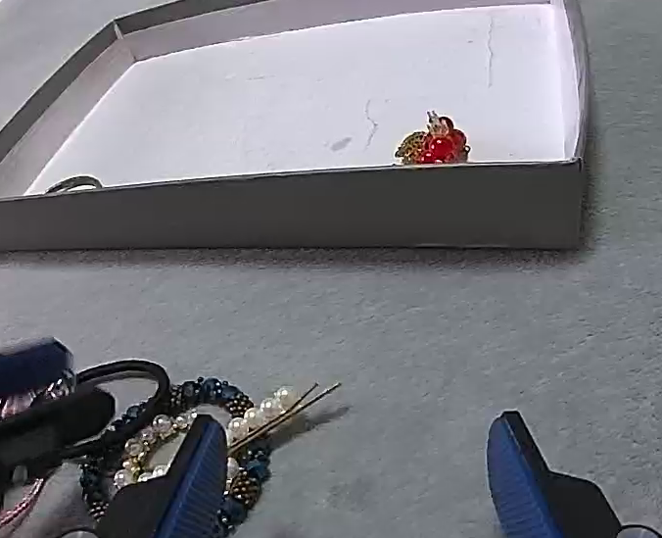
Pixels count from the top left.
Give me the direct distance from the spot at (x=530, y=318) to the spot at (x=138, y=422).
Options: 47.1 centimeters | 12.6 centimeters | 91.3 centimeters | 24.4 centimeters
12.6 centimeters
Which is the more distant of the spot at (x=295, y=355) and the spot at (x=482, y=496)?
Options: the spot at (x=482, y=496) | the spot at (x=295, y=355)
the spot at (x=295, y=355)
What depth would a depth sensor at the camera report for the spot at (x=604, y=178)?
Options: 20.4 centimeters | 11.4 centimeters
20.4 centimeters
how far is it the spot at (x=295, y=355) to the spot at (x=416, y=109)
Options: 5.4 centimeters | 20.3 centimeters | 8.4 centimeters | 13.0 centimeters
13.0 centimeters
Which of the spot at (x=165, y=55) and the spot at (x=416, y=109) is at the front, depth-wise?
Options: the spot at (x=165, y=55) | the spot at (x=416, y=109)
the spot at (x=416, y=109)
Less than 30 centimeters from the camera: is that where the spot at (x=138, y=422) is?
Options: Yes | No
Yes
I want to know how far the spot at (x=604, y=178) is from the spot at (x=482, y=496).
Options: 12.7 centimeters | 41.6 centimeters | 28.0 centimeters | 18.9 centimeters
12.7 centimeters
